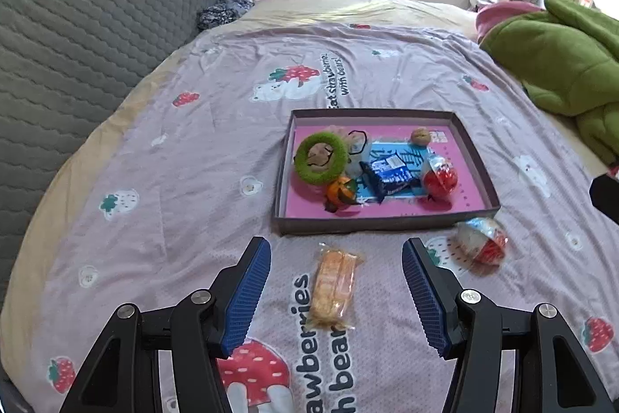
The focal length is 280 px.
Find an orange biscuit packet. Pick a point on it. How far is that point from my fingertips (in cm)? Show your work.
Where the fingertips would meet: pixel (338, 243), depth: about 13.1 cm
Orange biscuit packet: pixel (333, 282), depth: about 26.7 cm
Forward = object depth - fingertip depth = 26.7 - 13.1 = 13.6 cm
Right of the fingertips: about -0.5 cm
Down from the fingertips: about 8.0 cm
Distance = sqrt(forward^2 + right^2 + down^2) = sqrt(13.6^2 + (-0.5)^2 + 8.0^2) = 15.8 cm
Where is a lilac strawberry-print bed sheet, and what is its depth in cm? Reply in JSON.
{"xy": [166, 187], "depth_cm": 37.1}
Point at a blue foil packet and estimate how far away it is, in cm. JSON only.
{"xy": [390, 178], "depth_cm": 36.7}
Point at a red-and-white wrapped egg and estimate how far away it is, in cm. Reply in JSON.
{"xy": [440, 178], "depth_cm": 34.0}
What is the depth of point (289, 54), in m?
0.69
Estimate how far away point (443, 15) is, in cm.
116.3
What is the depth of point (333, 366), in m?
0.22
